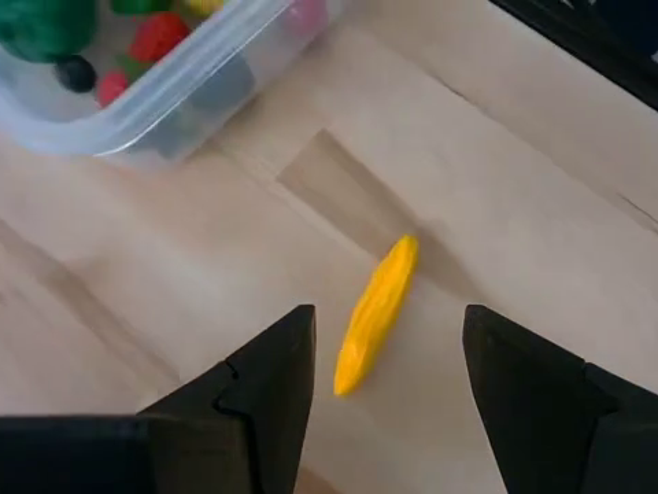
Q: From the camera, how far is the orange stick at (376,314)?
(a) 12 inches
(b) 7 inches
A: b
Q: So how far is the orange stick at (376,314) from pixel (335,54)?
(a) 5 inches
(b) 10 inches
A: a
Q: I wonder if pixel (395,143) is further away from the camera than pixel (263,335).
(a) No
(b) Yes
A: b
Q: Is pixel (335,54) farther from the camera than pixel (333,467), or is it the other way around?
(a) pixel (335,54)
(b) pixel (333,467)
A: a
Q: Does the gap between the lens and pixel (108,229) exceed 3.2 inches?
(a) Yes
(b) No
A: a
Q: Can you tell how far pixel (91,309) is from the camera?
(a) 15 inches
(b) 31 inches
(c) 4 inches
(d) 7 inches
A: d
